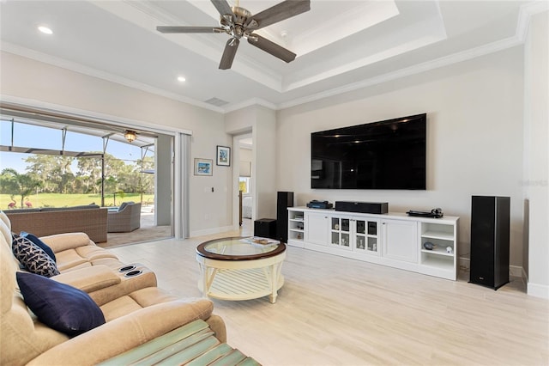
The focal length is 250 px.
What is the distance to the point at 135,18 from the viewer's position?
9.30 feet

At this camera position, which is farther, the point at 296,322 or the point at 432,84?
the point at 432,84

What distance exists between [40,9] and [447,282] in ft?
17.6

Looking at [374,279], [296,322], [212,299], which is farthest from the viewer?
[374,279]

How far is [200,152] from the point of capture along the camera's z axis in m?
5.46

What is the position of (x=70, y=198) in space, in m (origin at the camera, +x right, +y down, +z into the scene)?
(-5.81, 0.43, 7.14)

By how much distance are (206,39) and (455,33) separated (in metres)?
3.16

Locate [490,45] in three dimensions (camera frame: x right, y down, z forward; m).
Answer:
(2.75, -1.75, 3.19)

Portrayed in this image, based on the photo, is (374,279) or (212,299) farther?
(374,279)

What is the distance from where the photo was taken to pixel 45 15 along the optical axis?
8.96ft

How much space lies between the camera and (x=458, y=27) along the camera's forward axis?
114 inches

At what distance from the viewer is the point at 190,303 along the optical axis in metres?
1.23

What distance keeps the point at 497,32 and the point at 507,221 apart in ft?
7.26

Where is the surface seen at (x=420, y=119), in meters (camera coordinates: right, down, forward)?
(2.11, -0.91, 3.61)

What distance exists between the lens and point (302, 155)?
16.9 feet

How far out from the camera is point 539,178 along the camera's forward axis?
2.53 meters

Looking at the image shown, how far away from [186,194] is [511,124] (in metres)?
5.27

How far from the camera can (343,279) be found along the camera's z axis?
2986 mm

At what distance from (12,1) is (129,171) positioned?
6.34 meters

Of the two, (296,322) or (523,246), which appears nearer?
(296,322)

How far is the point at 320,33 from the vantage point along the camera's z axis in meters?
3.65

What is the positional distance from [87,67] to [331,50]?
12.3 ft

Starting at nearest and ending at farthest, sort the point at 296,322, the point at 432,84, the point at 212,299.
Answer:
1. the point at 296,322
2. the point at 212,299
3. the point at 432,84
